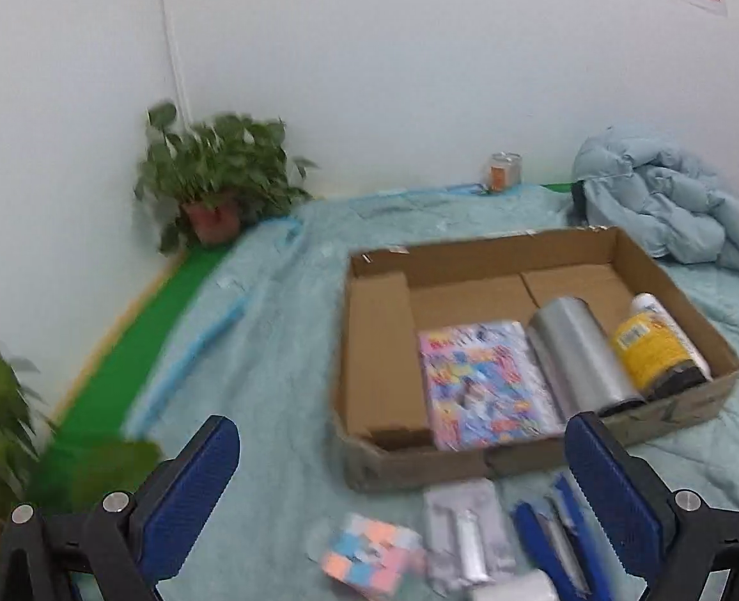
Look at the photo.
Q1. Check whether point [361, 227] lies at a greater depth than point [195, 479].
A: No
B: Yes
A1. B

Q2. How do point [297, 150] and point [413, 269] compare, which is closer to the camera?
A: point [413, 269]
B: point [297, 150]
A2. A

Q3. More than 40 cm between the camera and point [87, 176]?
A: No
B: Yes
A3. B

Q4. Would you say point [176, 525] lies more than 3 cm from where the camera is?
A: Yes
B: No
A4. A

